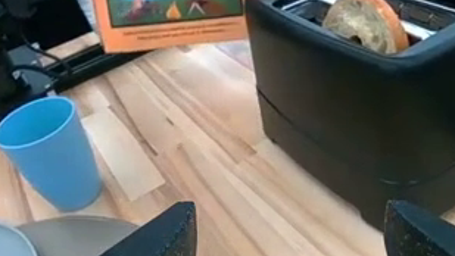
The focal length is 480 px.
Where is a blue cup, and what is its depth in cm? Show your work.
Pixel: (50, 158)
Edges: (20, 106), (96, 196)
Size in the image = √((96 − 20)² + (196 − 106)²) = 118 px
Physical size ≈ 11.7 cm
Distance = focal length × physical size ÷ size in the image = 480 × 11.7 ÷ 118 = 47.6 cm
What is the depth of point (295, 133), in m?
0.452
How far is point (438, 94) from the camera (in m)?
0.322
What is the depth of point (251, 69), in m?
0.650
